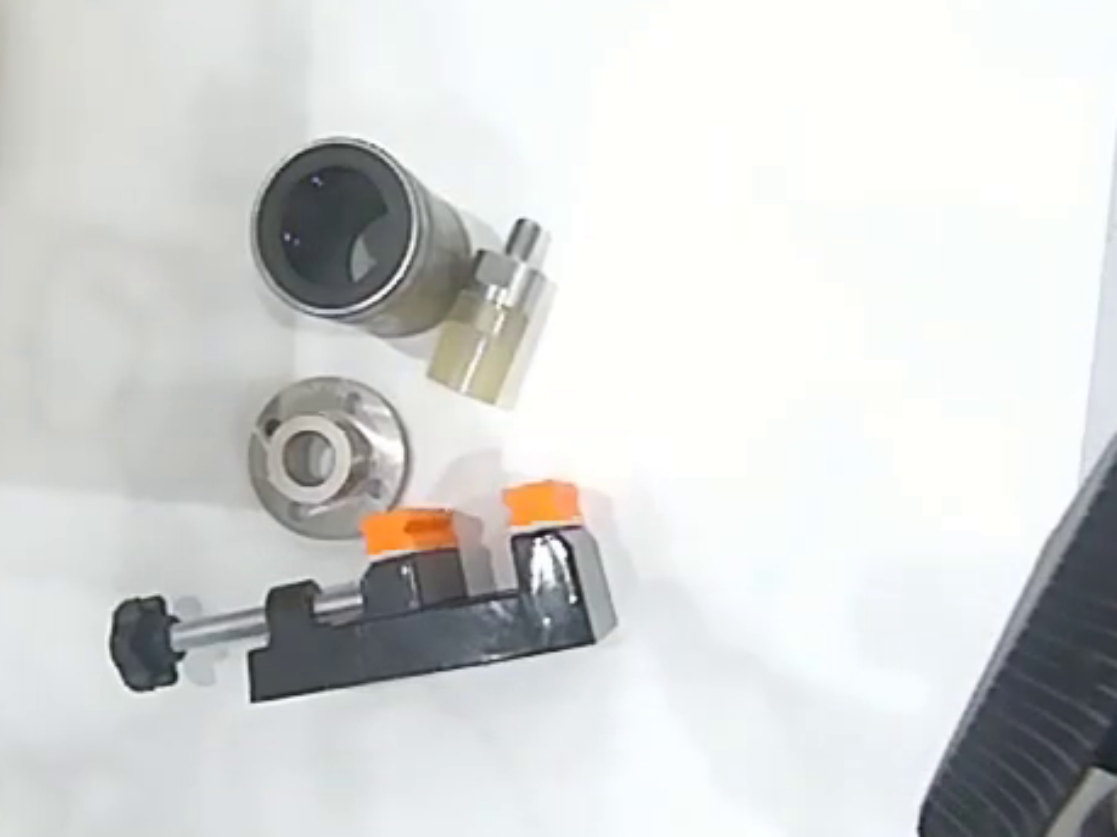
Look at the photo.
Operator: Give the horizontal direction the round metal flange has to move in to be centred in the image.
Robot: Right
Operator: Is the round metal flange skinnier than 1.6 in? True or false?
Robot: False
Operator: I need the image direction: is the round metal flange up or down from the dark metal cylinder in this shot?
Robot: Down
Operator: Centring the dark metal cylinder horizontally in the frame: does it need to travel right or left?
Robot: Right
